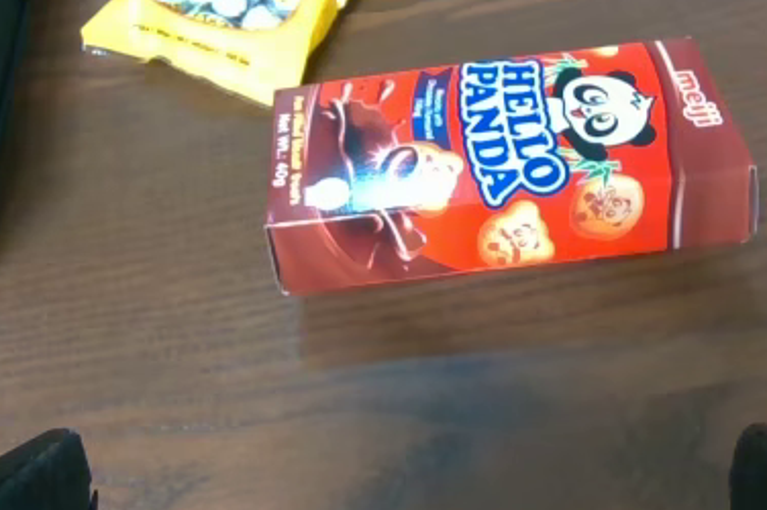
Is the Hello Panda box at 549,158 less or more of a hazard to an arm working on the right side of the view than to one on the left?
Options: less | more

more

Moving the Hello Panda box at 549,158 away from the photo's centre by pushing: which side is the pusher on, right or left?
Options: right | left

left

